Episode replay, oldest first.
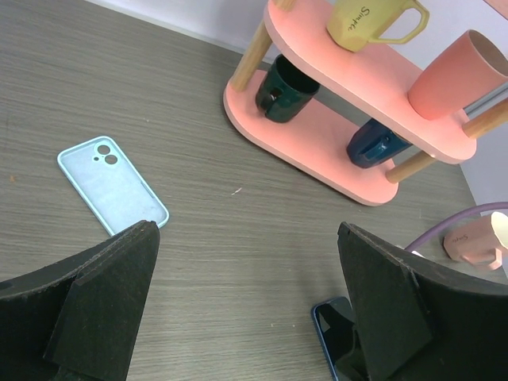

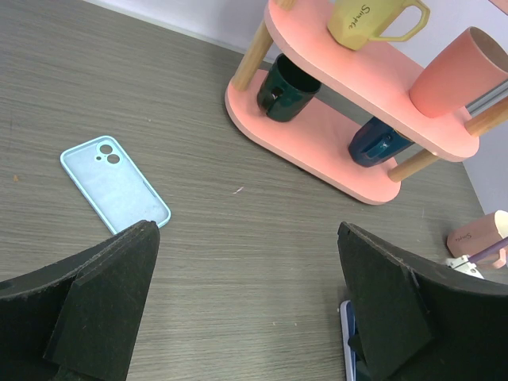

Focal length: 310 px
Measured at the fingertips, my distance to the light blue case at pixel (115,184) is thirty-two centimetres.
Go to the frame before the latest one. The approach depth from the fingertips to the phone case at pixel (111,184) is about nineteen centimetres.
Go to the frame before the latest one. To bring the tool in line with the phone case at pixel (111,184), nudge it left.
